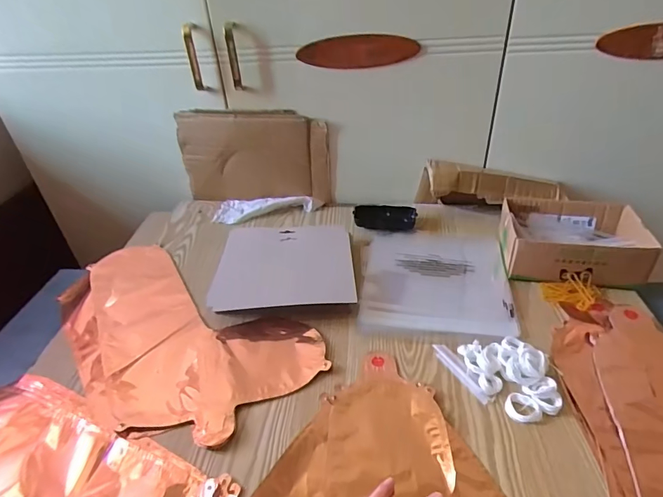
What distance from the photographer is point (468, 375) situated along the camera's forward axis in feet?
1.592

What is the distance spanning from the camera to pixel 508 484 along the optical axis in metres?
0.389

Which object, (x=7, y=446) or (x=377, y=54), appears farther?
(x=377, y=54)

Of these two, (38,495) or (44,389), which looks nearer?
(38,495)

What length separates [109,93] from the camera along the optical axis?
118.7 cm

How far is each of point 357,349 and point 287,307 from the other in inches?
4.86

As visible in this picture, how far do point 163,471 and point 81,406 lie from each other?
15.0 cm

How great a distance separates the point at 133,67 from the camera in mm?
1244

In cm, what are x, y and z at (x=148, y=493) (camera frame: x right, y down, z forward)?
(-17.5, 23.4, 39.9)

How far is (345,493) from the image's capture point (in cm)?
39.4

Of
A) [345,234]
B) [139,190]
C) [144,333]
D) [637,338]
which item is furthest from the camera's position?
[139,190]

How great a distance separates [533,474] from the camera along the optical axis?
39.7 centimetres

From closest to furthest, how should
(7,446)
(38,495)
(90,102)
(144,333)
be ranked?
(38,495), (7,446), (144,333), (90,102)

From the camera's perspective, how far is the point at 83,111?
44.53 inches

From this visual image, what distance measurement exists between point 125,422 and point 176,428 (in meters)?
0.054

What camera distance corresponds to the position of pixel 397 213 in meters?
0.767

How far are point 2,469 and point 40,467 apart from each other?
0.042 meters

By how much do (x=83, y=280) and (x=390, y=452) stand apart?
548 mm

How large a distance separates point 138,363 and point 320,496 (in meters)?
0.291

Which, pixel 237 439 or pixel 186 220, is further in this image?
pixel 186 220

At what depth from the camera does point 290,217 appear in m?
0.801

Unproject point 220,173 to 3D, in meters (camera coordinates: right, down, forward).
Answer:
(-0.224, -0.151, 0.839)

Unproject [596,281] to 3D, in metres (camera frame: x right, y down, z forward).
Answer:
(0.374, 0.047, 0.587)
